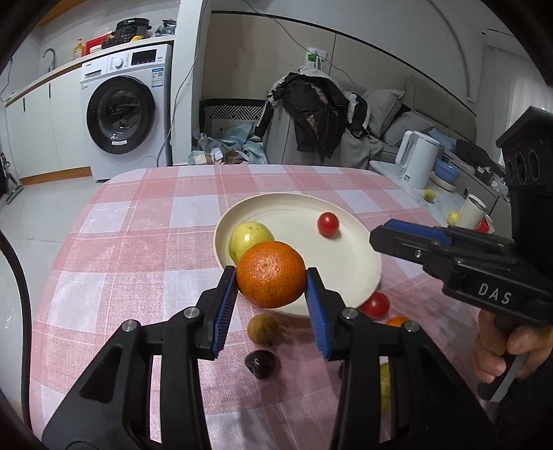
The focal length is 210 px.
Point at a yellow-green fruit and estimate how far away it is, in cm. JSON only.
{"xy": [249, 238], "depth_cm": 24.0}
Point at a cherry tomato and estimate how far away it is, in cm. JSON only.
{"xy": [327, 224], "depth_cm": 32.1}
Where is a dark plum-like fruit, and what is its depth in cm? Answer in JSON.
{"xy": [260, 362], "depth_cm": 15.6}
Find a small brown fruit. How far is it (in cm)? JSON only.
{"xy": [262, 329], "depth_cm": 18.3}
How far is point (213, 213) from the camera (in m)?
0.355
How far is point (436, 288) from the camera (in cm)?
26.7
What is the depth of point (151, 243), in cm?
27.8
